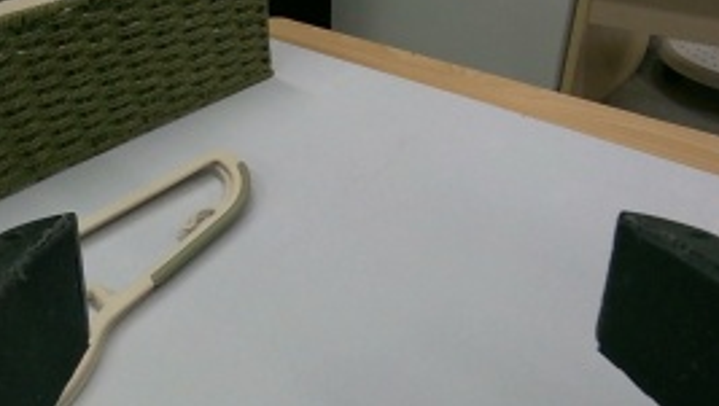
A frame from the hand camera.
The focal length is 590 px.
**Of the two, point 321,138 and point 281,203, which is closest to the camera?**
Point 281,203.

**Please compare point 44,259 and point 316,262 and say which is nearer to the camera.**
Point 44,259.

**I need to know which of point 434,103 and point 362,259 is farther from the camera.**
Point 434,103.

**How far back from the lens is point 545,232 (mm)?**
360 millimeters.

